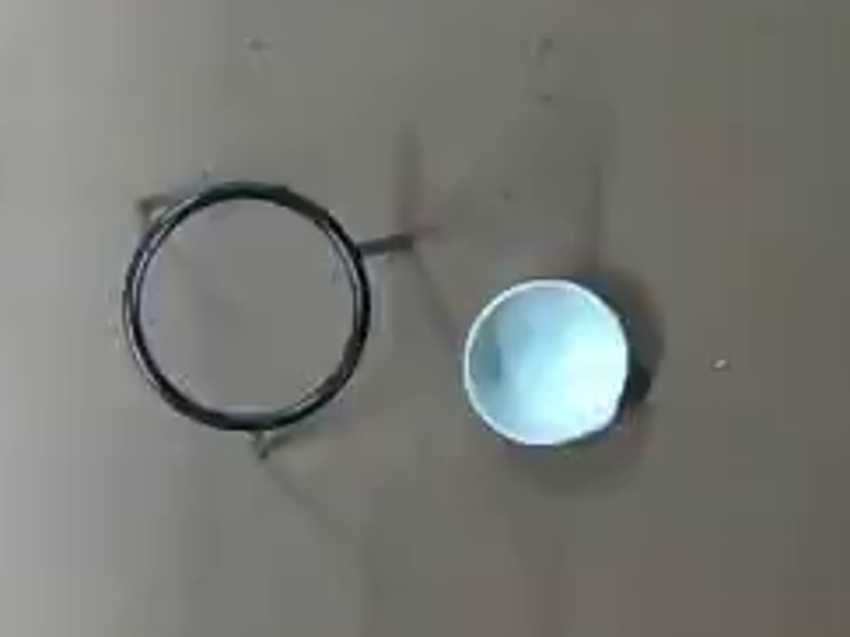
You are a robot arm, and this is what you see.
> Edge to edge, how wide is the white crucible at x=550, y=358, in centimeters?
6.8 centimeters
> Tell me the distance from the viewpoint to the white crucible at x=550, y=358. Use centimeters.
56.3 centimeters
